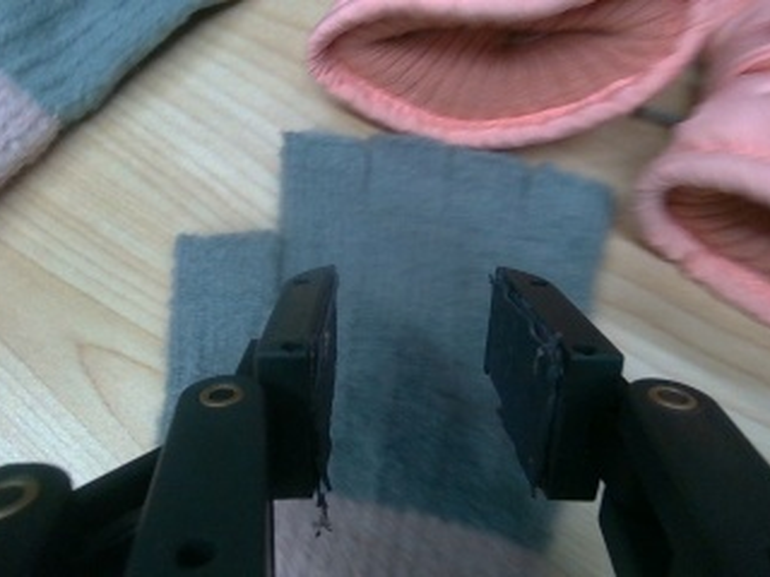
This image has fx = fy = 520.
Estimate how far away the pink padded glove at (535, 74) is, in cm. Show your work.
True size ≈ 9.6 cm
Edges: (314, 74), (677, 74)
Apparent size = 677 - 314 = 363 px
Depth = focal length · true size / apparent size = 520 · 9.6 / 363 = 13.8 cm
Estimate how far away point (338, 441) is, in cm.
12.0
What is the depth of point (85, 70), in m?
0.161
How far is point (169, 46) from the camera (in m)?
0.179
